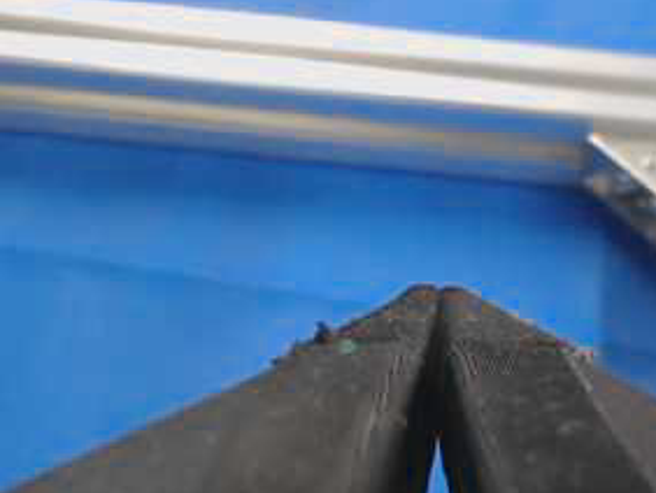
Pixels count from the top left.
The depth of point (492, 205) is 43 cm.
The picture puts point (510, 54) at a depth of 43 cm.
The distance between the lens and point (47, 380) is 38 cm.
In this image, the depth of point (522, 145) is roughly 43 cm.
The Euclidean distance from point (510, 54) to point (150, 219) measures 12 cm.
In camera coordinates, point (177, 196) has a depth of 43 cm.
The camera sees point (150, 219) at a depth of 42 cm.
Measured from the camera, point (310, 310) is 40 cm away.
